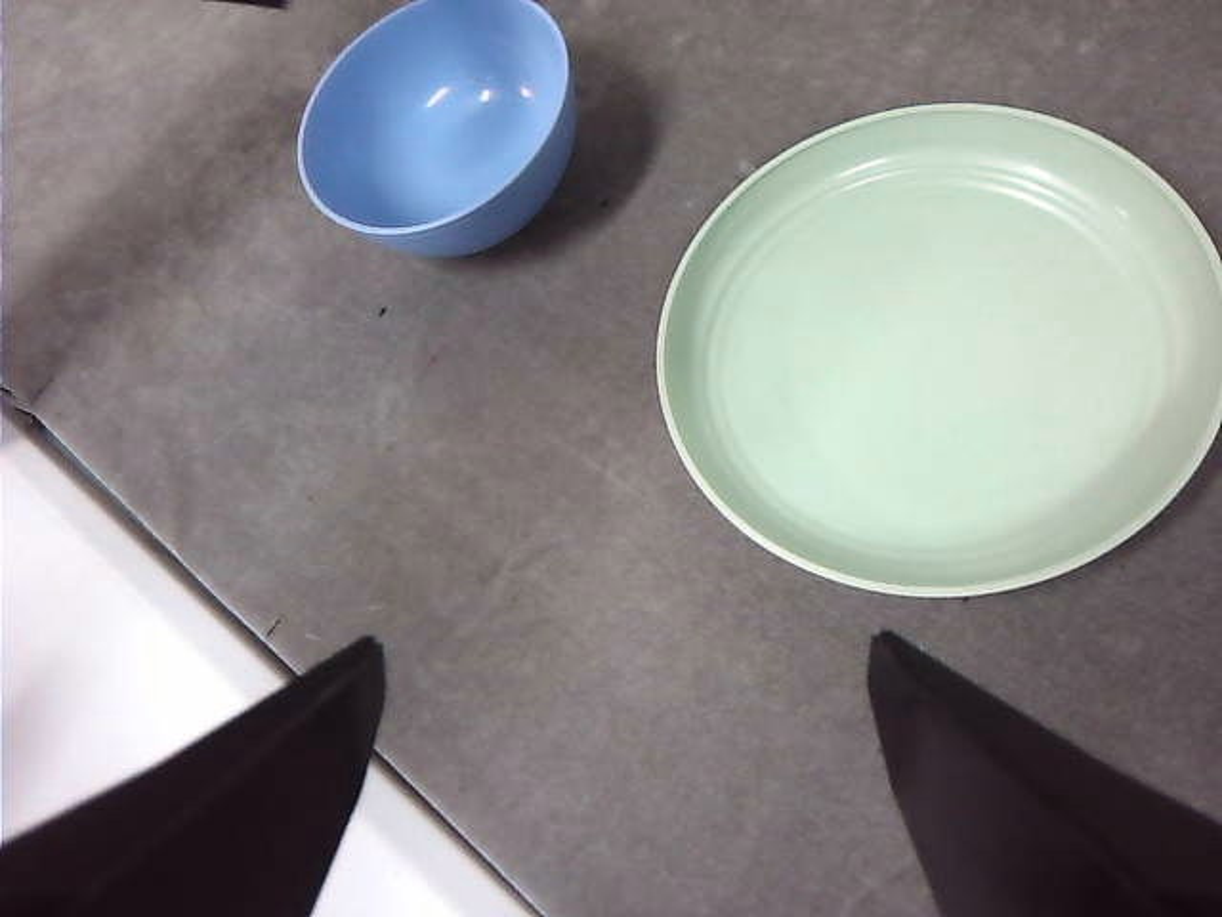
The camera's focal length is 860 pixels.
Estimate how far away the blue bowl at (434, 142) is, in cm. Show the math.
Physical size ≈ 13.3 cm
Opposite edges: (300, 127), (573, 127)
Apparent size = 573 - 300 = 273 px
Distance from the camera = focal length * physical size / apparent size = 860 * 13.3 / 273 = 41.9 cm
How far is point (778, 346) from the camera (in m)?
0.354
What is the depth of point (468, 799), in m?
0.331
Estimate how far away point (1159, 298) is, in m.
0.311
